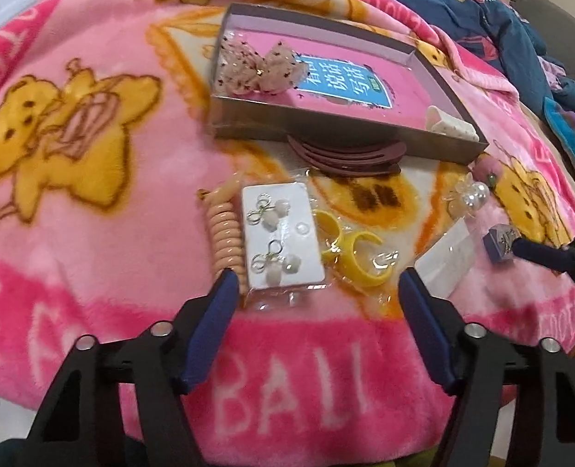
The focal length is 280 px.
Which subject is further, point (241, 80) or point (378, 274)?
point (241, 80)

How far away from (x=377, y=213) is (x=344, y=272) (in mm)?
64

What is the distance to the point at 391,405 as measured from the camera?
14.7cm

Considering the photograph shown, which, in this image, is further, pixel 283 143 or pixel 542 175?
pixel 542 175

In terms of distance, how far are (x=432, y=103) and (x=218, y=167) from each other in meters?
0.321

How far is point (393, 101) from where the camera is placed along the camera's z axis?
0.300m

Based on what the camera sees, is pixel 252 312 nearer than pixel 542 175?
Yes

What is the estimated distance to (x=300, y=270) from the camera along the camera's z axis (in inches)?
5.92

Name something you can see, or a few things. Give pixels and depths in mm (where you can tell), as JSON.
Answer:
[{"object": "white earring card", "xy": [282, 235], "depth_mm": 157}, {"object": "pink blanket", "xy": [87, 196], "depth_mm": 147}, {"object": "shallow box", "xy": [345, 136], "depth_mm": 219}, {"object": "lace bow", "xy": [258, 69]}, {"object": "white clip", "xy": [451, 125], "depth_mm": 248}, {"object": "coiled peach hair tie", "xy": [224, 233]}]

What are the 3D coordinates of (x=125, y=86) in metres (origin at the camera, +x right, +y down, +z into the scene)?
(-0.158, -0.131, 0.210)

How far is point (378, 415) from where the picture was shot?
14.3cm

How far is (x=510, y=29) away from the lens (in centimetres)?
41.1

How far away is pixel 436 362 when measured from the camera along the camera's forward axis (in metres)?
0.072

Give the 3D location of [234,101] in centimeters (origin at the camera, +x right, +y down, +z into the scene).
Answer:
(-3.9, -9.1, 18.1)

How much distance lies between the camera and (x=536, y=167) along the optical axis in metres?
0.356

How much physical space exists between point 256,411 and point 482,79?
68.2 centimetres

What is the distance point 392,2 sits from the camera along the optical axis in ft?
1.342

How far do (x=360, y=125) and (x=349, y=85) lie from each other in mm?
114
